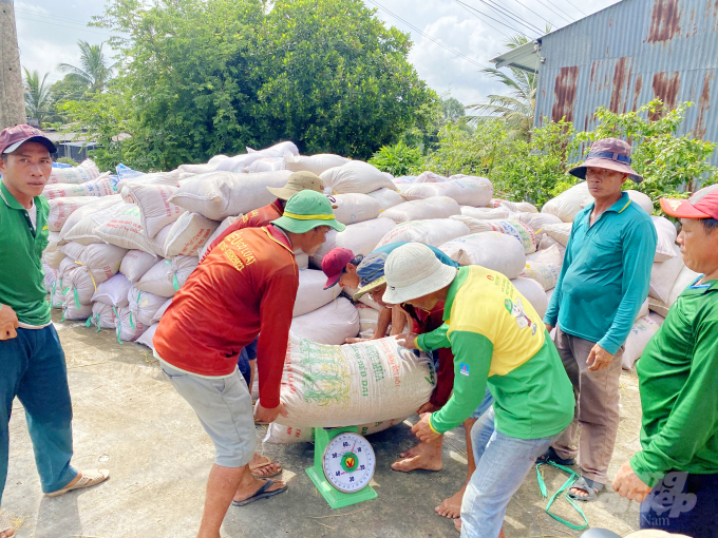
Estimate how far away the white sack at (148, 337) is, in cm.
420.3
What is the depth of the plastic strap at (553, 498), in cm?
257.8
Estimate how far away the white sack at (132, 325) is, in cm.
435.2
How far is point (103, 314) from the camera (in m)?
4.61
